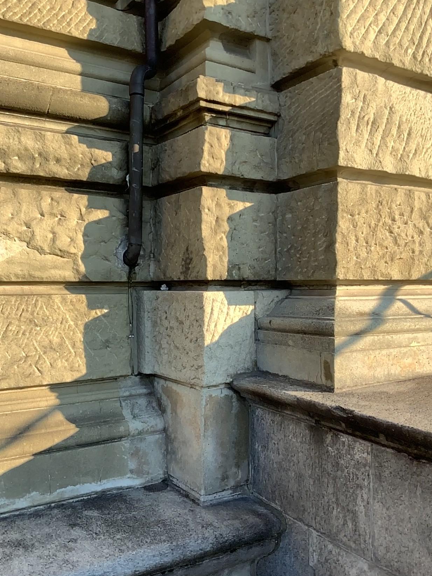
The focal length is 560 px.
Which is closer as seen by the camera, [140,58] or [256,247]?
[256,247]

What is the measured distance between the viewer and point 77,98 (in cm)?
285

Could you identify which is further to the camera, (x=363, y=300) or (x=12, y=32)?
(x=12, y=32)

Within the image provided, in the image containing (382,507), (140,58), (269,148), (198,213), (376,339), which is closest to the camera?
(382,507)

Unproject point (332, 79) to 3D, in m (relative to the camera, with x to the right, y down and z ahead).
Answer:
(0.54, -0.96, 2.58)

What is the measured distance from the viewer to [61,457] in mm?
2675

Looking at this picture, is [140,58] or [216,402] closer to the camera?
[216,402]

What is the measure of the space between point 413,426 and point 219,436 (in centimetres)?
112

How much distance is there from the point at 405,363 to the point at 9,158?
2.05 meters

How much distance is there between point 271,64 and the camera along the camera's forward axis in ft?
9.54

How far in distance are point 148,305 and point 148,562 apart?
1.28 metres

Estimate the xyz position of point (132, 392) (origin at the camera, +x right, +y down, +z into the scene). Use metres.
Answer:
(-0.44, 0.56, 2.96)

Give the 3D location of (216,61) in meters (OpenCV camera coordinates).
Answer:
(0.00, -1.16, 2.87)

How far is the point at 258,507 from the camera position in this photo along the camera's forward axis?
2.62m

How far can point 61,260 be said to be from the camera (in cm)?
278

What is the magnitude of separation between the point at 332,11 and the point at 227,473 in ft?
7.31

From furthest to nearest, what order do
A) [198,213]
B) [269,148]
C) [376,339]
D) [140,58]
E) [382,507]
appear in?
[140,58] → [269,148] → [198,213] → [376,339] → [382,507]

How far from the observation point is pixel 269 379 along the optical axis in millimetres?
2626

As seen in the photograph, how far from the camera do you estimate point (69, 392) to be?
2.84 m

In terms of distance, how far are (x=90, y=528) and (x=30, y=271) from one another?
3.97 ft

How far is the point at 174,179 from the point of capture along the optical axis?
271 centimetres

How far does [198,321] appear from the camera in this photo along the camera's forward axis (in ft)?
8.77

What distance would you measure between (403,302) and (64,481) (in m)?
1.84
